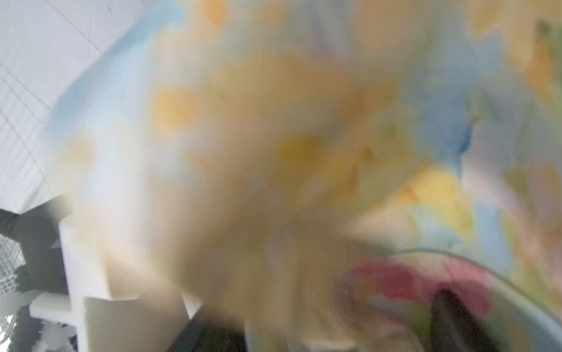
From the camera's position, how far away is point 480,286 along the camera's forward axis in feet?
0.253

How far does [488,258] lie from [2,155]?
2.163 ft

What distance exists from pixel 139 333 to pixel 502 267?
13.5cm

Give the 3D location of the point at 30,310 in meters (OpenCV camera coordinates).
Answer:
(-0.097, 0.047, 0.164)

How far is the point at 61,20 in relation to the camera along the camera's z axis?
1.667ft

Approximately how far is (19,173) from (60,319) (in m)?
0.527

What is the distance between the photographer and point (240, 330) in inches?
3.87

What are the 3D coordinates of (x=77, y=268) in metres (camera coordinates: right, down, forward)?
(-0.066, 0.027, 0.134)

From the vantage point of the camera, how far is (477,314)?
0.259ft

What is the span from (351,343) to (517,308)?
0.126 feet

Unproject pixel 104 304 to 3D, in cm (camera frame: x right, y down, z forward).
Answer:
(-6.1, 4.0, 14.3)

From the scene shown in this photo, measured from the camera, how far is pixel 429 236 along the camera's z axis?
0.084 m

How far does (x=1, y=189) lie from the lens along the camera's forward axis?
0.586 meters

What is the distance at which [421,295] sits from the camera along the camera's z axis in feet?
0.293

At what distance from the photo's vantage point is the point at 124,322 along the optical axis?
0.495 ft

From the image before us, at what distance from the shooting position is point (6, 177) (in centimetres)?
58.0
